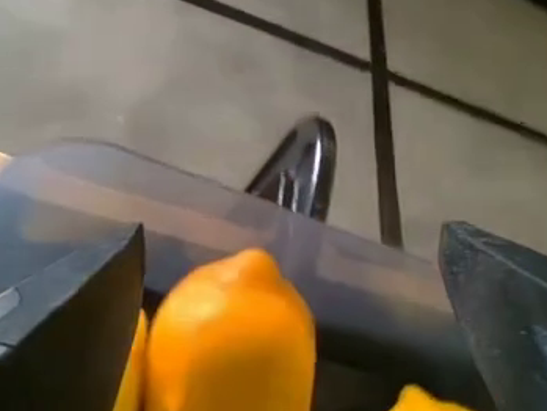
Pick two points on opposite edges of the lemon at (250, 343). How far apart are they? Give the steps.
Real span ≈ 4.5 cm
Edge pixels: (146, 343), (315, 343)
Span in the image = 315 − 146 = 169 px
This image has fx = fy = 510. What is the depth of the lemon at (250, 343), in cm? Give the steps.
Depth = focal length × real span ÷ span in the image = 510 × 4.5 ÷ 169 = 13.6 cm
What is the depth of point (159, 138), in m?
1.364
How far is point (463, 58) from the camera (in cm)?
225.1
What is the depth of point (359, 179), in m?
1.575
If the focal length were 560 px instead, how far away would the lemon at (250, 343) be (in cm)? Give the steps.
Depth = focal length × real span ÷ span in the image = 560 × 4.5 ÷ 169 = 14.9 cm
